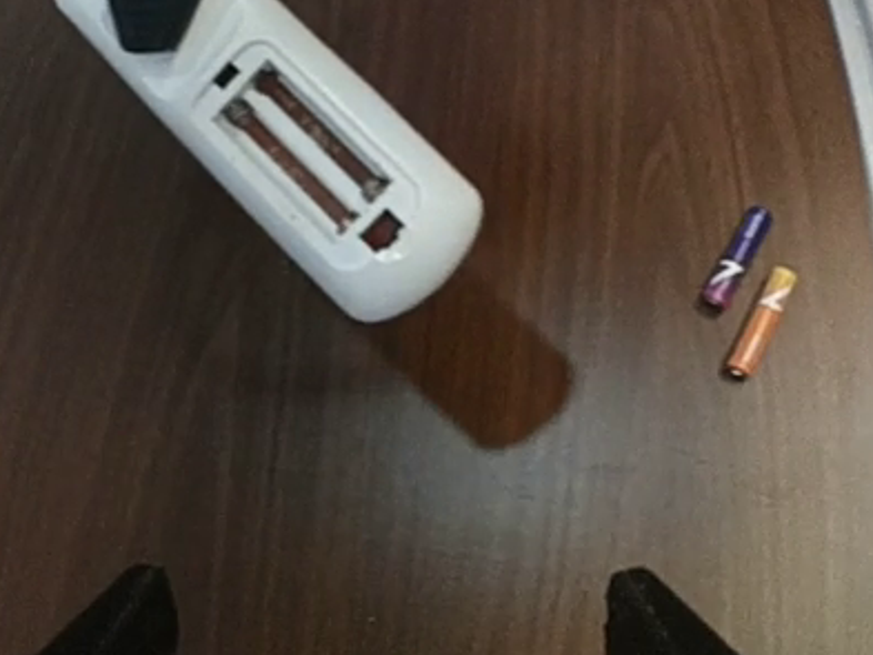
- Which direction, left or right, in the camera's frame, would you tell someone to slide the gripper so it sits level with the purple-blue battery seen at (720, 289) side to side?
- right
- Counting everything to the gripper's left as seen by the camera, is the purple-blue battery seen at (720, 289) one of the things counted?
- no
